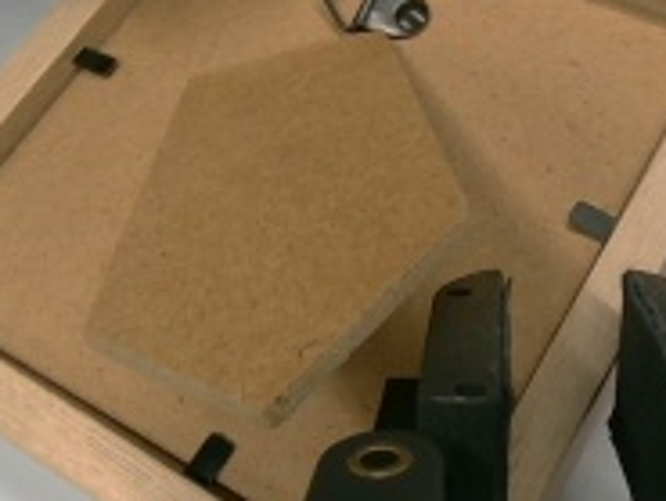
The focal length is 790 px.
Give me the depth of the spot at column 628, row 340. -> 3.4 inches
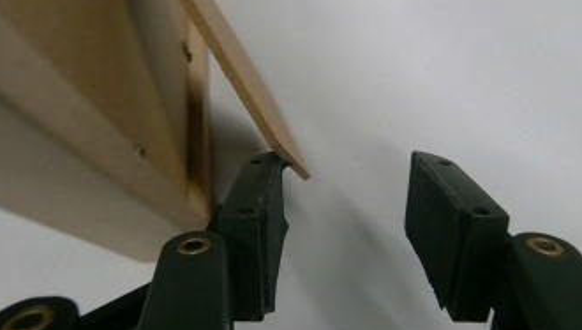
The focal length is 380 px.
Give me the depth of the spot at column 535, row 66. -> 5.8 inches
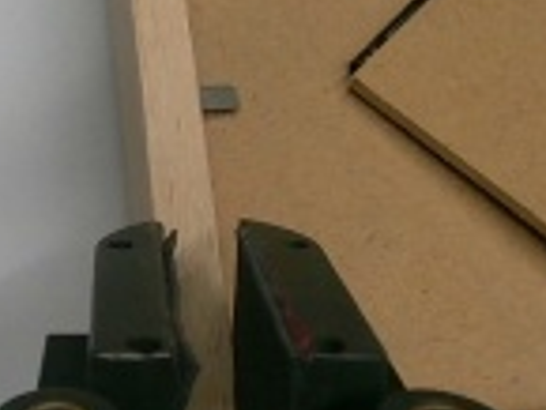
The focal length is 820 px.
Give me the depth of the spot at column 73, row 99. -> 6.3 inches
